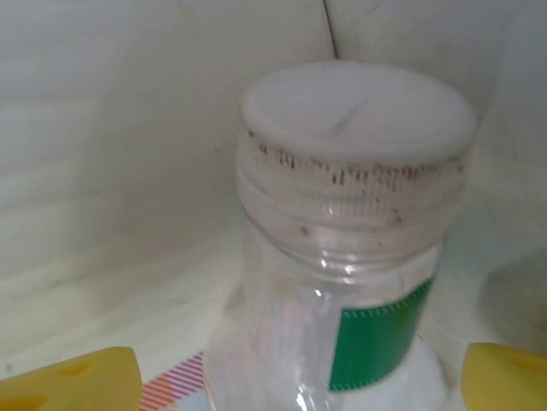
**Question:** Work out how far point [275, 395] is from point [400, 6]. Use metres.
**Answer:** 0.092 m

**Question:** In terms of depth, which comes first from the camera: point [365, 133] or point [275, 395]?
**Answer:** Point [365, 133]

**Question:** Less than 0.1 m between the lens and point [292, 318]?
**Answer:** Yes

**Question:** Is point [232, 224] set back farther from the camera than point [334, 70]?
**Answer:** Yes

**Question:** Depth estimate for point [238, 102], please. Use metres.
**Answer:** 0.103 m

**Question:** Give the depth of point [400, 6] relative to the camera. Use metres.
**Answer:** 0.089 m

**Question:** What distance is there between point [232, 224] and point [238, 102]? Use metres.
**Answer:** 0.032 m

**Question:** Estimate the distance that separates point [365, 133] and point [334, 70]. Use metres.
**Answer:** 0.023 m

